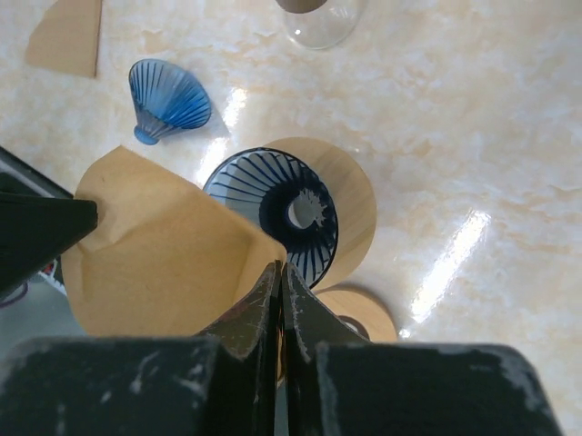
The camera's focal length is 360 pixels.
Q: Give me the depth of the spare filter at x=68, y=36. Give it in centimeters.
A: Around 47.6 cm
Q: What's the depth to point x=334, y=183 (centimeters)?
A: Around 26.1 cm
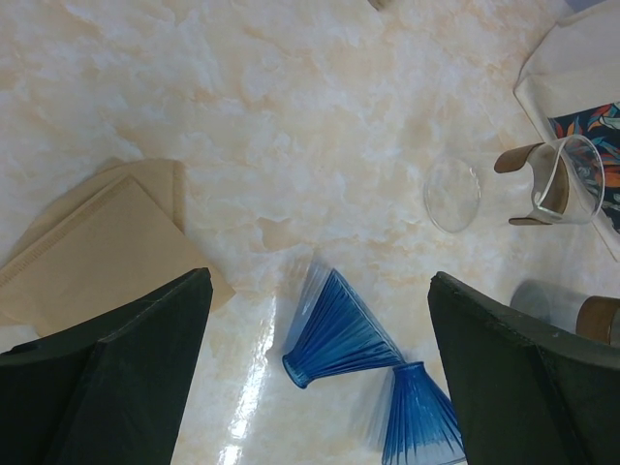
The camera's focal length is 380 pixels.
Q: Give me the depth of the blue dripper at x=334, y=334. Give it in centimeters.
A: Around 28.7 cm
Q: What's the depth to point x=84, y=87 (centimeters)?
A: Around 25.8 cm
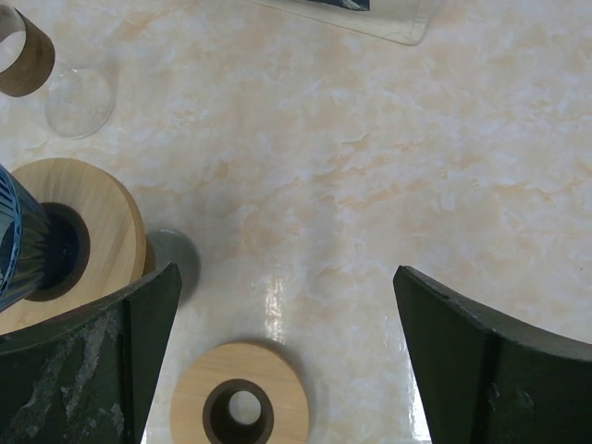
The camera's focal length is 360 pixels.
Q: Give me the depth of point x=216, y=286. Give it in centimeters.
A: Around 34.9 cm
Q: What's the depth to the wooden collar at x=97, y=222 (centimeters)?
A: Around 21.8 cm
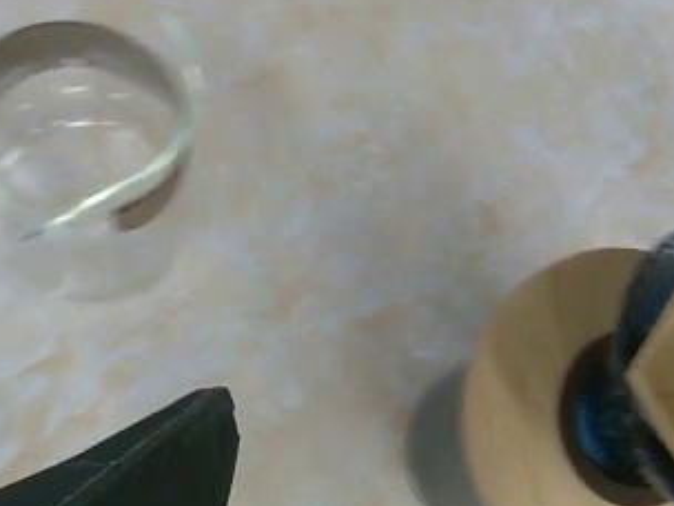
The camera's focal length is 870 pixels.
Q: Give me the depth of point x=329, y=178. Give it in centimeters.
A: Around 43.3 cm
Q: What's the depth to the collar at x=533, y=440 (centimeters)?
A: Around 27.2 cm
